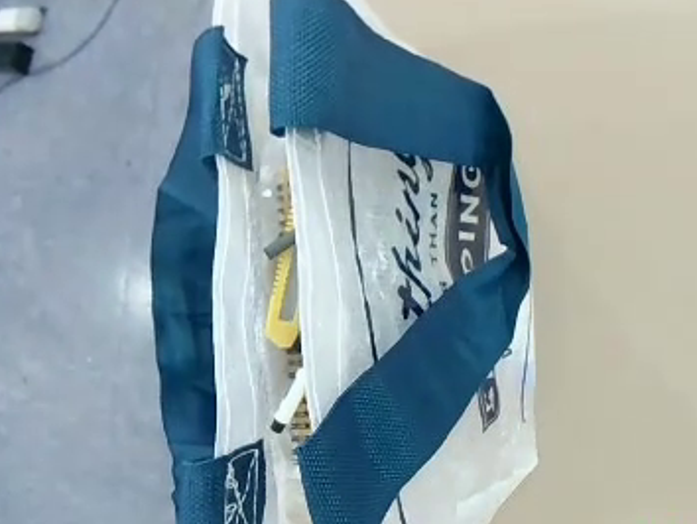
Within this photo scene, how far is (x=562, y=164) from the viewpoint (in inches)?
17.54

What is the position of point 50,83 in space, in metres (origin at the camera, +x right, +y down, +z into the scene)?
(-0.680, -0.409, 1.496)

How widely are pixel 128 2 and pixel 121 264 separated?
0.57m

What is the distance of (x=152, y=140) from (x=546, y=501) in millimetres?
1200

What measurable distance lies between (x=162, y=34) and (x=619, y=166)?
1.23m

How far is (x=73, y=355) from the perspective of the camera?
57.35 inches

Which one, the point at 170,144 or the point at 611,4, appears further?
the point at 170,144

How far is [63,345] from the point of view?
1.46 meters

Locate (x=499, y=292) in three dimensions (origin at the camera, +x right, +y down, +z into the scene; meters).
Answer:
(0.066, 0.013, 0.311)

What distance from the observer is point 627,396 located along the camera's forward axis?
16.96 inches

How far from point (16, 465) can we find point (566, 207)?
4.822 ft

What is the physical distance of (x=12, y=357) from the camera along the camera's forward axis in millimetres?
1492

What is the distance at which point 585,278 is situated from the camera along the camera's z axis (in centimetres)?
43.9

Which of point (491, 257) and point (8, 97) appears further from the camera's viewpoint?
point (8, 97)

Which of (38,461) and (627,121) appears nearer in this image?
(627,121)

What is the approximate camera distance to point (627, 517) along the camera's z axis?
42.8 cm

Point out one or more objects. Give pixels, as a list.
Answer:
- shopping bag (371,363)

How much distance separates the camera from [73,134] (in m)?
1.48
